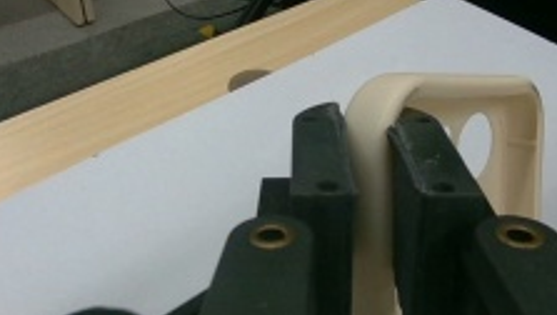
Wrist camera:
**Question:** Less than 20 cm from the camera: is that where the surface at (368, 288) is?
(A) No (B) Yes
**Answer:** B

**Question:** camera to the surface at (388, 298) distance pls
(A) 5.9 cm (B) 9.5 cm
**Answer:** B

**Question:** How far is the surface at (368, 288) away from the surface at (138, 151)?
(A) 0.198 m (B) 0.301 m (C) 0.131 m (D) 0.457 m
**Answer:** B

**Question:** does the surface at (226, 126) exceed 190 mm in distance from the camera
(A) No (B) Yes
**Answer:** B

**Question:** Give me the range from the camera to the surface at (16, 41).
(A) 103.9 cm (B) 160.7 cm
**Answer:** B

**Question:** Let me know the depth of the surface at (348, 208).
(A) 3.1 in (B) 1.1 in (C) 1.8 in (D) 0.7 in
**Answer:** A

